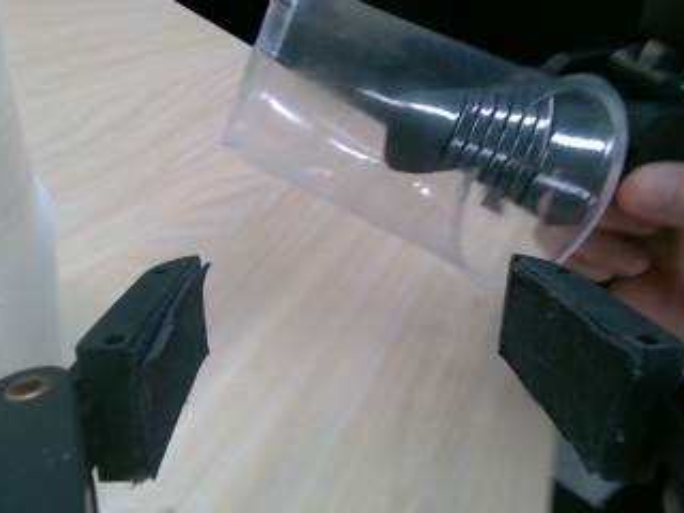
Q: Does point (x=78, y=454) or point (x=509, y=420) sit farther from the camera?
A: Point (x=509, y=420)
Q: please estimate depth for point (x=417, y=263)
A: 34 centimetres
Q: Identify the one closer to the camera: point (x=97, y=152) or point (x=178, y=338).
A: Point (x=178, y=338)
